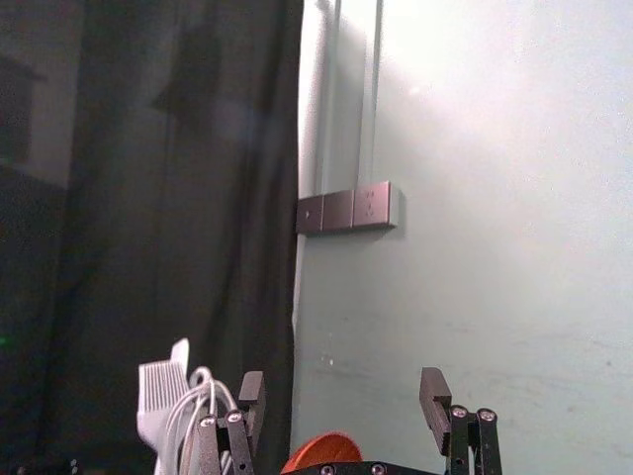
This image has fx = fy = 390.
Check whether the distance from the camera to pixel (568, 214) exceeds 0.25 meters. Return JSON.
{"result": true}
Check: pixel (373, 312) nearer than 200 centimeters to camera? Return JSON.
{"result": true}
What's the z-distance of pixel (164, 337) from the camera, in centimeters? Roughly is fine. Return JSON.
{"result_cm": 79}
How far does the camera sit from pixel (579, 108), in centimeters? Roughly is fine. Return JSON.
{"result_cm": 60}
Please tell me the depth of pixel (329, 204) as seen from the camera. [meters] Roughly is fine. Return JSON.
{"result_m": 0.86}
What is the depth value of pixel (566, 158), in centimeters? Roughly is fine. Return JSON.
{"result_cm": 60}
